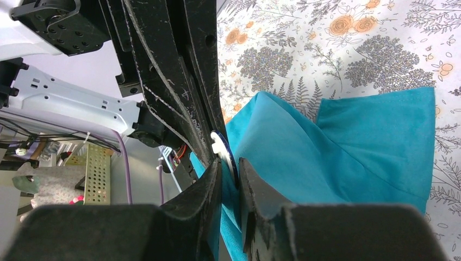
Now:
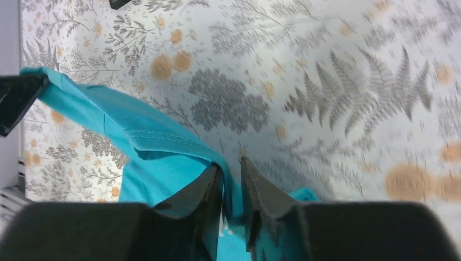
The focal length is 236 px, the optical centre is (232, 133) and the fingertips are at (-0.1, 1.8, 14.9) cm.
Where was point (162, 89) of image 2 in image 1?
[331, 42]
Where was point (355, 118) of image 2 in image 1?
out of view
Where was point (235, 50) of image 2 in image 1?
[428, 26]
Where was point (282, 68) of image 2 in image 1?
out of view
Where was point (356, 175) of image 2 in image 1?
out of view
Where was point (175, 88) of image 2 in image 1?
[344, 44]
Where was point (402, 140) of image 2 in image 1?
out of view
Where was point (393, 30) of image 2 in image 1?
out of view
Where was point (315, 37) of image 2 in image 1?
out of view
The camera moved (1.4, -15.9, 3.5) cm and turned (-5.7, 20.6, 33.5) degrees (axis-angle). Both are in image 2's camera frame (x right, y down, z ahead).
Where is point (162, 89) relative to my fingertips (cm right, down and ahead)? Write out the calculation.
In image 1: (331, 42)
Lens distortion: small
Corrected for the turn = (331, 42) rotated by (5.7, -20.6, -33.5) degrees = (176, 3)
Disparity in y = 3 − 89 = -86 px
Pixels from centre = 3 − 133 = -130 px
Depth = (focal length × move down − pixels from centre × move ahead) / disparity = (236 × (-15.9) − (-130) × 3.5) / (-86) = (-3752.4 − (-455)) / (-86) = -3297.4 / (-86) = 38.3 cm
Right of the camera = (x − centre x) × depth / focal length = (162 − 232) × 38.3 / 236 = -11.4 cm
Down from the camera = (y − centre y) × depth / focal length = (89 − 133) × 38.3 / 236 = -7.1 cm
Offset = (right, down, depth) − fingertips = (-11.4, -7.1, 38.3) − (-0.1, 1.8, 14.9) = (-11.3, -8.9, 23.4) cm
Is that point where the fingertips would close? no
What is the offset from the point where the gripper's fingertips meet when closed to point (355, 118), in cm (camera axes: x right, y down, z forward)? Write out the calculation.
In image 1: out of view, so can't triangulate
Estimated depth ≈ 27.4 cm
Right of the camera = (x − centre x) × depth / focal length = (355 − 232) × 27.4 / 236 = 14.3 cm
Down from the camera = (y − centre y) × depth / focal length = (118 − 133) × 27.4 / 236 = -1.7 cm
Offset = (right, down, depth) − fingertips = (14.3, -1.7, 27.4) − (-0.1, 1.8, 14.9) = (14.4, -3.5, 12.5) cm
Is that point where the fingertips would close? no
